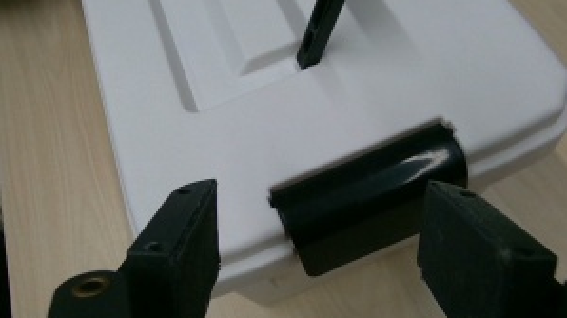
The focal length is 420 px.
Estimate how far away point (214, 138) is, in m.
0.163
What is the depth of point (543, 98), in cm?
15.0
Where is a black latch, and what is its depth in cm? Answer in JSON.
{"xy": [351, 210], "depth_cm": 14.5}
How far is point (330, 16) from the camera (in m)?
0.154
